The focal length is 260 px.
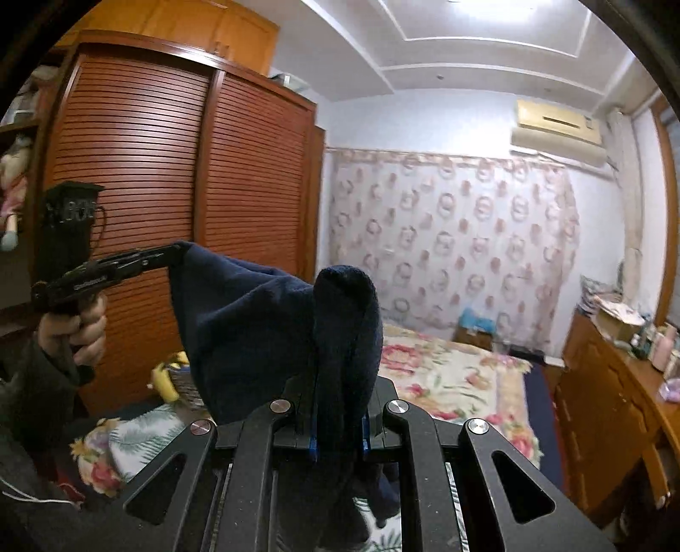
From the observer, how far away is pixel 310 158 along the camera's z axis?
1435mm

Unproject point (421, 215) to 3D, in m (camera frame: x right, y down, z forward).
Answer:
(0.659, -0.594, 2.011)

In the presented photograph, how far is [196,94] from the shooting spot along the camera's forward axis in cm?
76.5

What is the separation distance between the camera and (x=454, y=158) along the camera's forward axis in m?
1.773

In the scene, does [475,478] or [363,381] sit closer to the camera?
[475,478]

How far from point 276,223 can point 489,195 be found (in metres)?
1.585

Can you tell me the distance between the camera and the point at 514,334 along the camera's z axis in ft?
5.748

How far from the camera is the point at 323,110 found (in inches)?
84.71

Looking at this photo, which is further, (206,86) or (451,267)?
(451,267)

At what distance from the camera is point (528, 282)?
65.19 inches

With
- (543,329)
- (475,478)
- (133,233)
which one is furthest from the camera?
(543,329)

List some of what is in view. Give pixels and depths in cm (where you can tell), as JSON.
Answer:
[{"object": "garment", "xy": [246, 331], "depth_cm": 12.7}, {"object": "slatted wooden wardrobe", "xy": [140, 191], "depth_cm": 71.1}, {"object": "cluttered wooden dresser", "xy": [607, 404]}, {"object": "floral cover", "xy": [446, 369], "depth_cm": 133.1}]

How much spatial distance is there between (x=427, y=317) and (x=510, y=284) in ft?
2.469

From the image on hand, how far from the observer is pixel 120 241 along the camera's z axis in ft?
2.249

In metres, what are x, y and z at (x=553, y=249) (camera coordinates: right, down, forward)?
(1.634, -0.298, 1.512)

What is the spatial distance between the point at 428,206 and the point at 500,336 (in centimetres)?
121.0

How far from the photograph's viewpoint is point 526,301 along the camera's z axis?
1.678 metres

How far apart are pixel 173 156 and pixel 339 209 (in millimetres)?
1687
